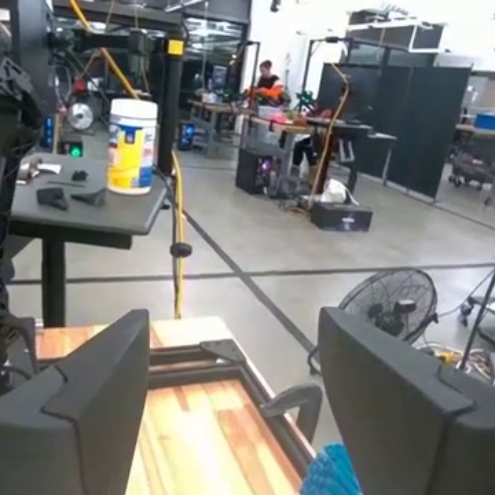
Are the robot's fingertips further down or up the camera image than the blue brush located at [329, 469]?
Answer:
In the camera image, the robot's fingertips appear further up.
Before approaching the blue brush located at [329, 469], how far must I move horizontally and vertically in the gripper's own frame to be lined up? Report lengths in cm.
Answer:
Move the gripper 8.7 cm right and 20.8 cm down.
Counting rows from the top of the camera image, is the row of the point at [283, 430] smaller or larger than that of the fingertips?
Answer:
The row number is larger for the point at [283, 430].
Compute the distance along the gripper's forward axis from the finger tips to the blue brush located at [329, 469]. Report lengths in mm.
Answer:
Approx. 151 mm.
